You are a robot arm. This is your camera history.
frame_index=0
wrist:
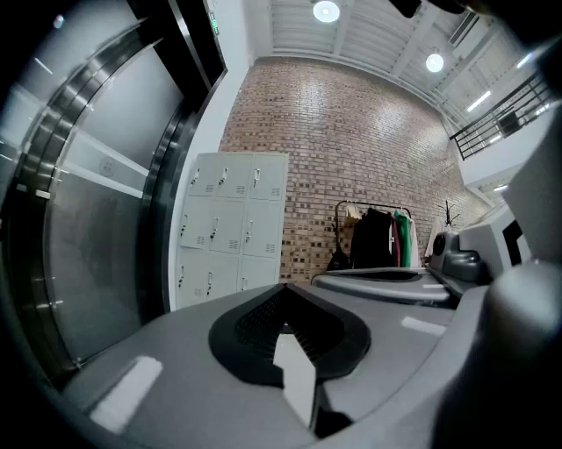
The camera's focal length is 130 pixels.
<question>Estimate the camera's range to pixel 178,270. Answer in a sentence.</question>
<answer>Pixel 178,270 sits 95cm from the camera.</answer>
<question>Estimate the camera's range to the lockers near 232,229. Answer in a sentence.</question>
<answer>From the viewpoint of this photo, the lockers near 232,229 are 101cm away.</answer>
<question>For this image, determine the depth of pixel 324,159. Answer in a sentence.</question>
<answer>In this image, the depth of pixel 324,159 is roughly 155cm.</answer>
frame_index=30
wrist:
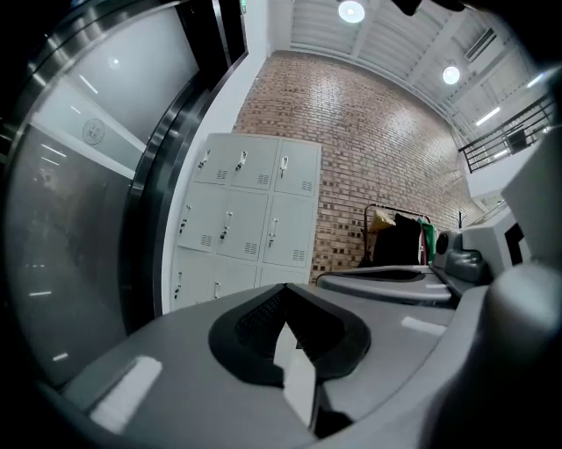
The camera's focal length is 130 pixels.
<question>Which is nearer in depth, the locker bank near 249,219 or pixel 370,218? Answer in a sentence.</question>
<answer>For the locker bank near 249,219 versus pixel 370,218, closer to the camera is the locker bank near 249,219.</answer>
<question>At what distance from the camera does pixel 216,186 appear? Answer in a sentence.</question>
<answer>Pixel 216,186 lies at roughly 81cm from the camera.</answer>
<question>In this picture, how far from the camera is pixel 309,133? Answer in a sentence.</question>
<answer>The camera depth at pixel 309,133 is 138cm.</answer>
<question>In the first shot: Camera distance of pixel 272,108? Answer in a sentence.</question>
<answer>Relative to the camera, pixel 272,108 sits at a depth of 164cm.</answer>
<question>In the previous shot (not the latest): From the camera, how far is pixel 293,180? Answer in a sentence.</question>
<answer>Seen from the camera, pixel 293,180 lies at a depth of 151cm.</answer>
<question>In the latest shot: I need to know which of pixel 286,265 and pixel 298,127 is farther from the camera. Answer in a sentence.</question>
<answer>Measured from the camera, the farther of pixel 286,265 and pixel 298,127 is pixel 298,127.</answer>
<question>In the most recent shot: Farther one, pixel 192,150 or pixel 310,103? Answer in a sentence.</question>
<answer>Given pixel 192,150 and pixel 310,103, the farther one from the lens is pixel 310,103.</answer>
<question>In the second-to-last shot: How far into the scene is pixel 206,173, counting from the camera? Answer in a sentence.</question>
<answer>The camera depth at pixel 206,173 is 107cm.</answer>
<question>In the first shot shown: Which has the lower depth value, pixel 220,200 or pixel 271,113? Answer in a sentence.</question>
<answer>Of the two, pixel 220,200 and pixel 271,113, the one nearest the camera is pixel 220,200.</answer>
